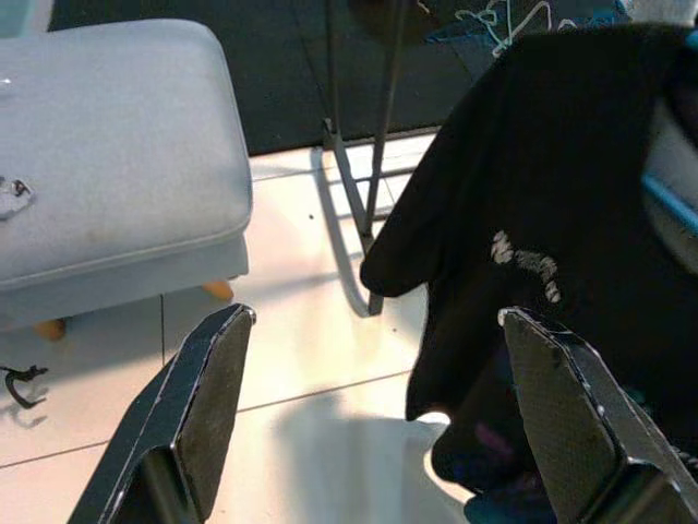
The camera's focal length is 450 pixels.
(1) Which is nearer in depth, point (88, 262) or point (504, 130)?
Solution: point (504, 130)
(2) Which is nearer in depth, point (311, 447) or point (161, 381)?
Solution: point (161, 381)
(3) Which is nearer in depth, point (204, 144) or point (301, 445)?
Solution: point (204, 144)
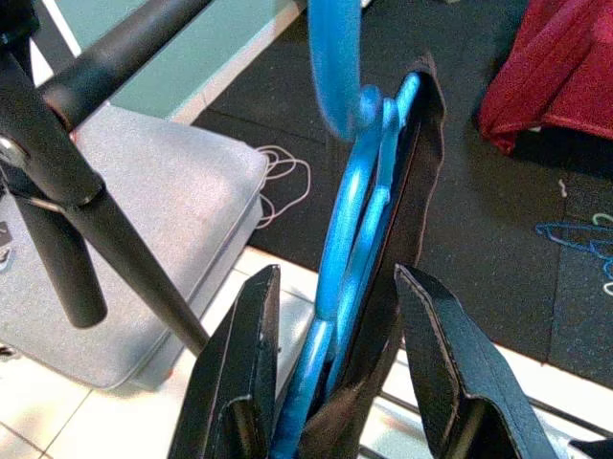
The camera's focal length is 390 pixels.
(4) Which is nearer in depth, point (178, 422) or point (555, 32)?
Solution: point (178, 422)
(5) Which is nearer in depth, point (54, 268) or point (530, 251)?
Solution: point (54, 268)
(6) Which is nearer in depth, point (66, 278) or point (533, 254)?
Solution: point (66, 278)
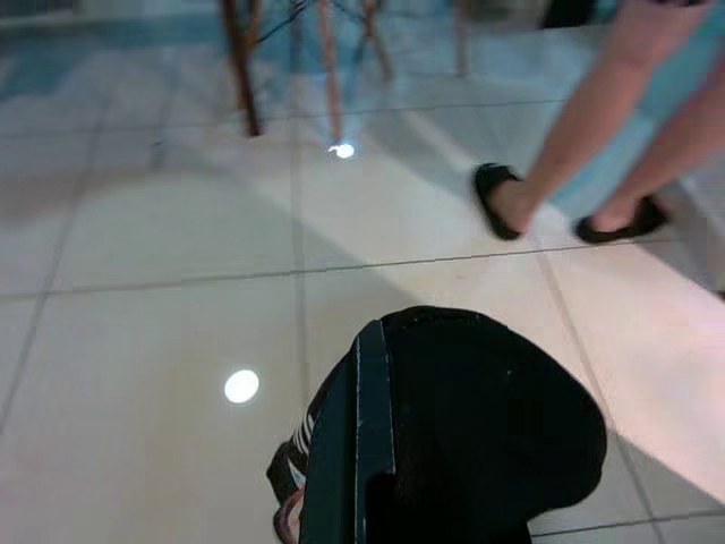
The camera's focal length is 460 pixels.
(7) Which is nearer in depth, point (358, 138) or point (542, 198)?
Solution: point (542, 198)
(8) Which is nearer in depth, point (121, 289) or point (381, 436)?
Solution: point (381, 436)
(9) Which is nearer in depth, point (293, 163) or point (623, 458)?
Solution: point (623, 458)
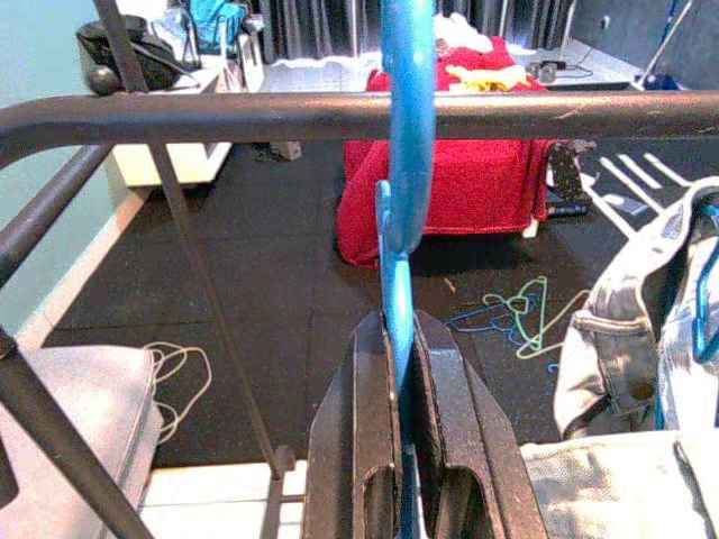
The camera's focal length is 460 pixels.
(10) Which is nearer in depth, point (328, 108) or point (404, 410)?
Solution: point (404, 410)
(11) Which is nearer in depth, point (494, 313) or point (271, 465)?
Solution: point (271, 465)
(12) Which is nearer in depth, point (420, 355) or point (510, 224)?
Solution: point (420, 355)
